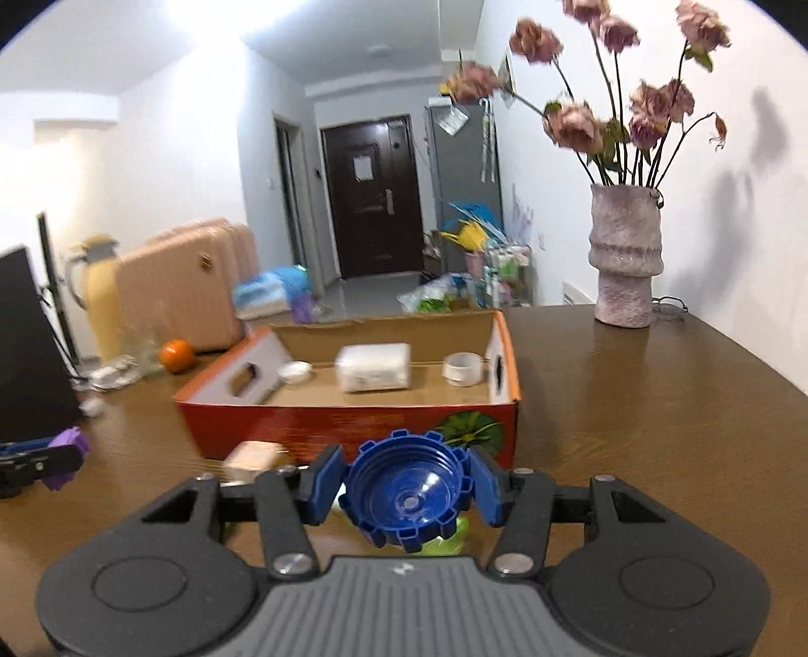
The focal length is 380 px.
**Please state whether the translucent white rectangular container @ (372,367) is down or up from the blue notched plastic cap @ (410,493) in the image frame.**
up

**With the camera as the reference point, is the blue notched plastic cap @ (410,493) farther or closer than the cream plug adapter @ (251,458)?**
closer

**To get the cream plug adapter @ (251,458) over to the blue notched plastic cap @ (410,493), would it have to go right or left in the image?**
right

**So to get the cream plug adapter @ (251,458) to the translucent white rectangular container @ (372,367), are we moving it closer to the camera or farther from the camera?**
farther

